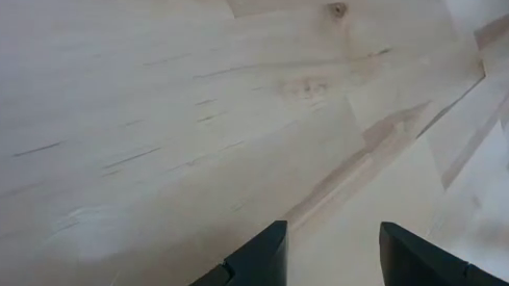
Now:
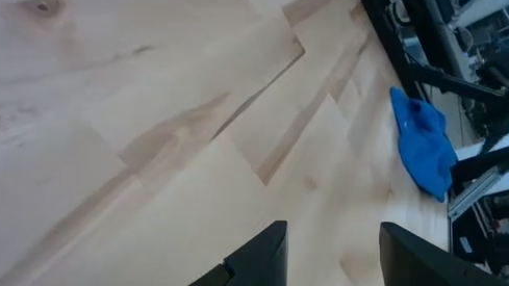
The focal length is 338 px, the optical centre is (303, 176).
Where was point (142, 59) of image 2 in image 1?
[383, 60]
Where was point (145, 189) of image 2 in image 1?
[373, 167]
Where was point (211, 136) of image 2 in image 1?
[416, 136]
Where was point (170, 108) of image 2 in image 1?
[394, 104]
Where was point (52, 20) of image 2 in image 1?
[341, 20]
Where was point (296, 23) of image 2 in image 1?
[482, 47]
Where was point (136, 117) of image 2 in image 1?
[375, 106]
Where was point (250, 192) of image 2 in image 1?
[434, 194]
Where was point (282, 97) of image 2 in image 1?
[465, 114]
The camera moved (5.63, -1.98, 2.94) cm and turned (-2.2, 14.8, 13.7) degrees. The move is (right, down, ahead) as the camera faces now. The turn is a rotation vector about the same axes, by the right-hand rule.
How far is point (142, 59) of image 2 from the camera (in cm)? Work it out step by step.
Same point in image 1: (383, 60)
Lens distortion: small
Corrected for the turn = (383, 60) rotated by (2.2, -14.8, -13.7) degrees = (265, 42)
Shift in x = 265 - 142 = 123 px
Pixels from centre = 265 - 303 = -38 px
Depth = (focal length * move right - pixels from centre * move ahead) / shift = (338 * 5.63 - (-38) * 2.94) / 123 = (1902.94 - (-111.72)) / 123 = 2014.66 / 123 = 16.4 cm
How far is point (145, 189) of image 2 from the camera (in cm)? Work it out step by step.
Same point in image 1: (373, 167)
Lens distortion: small
Corrected for the turn = (373, 167) rotated by (2.2, -14.8, -13.7) degrees = (280, 149)
Shift in x = 280 - 145 = 135 px
Pixels from centre = 280 - 303 = -23 px
Depth = (focal length * move right - pixels from centre * move ahead) / shift = (338 * 5.63 - (-23) * 2.94) / 135 = (1902.94 - (-67.62)) / 135 = 1970.56 / 135 = 14.6 cm
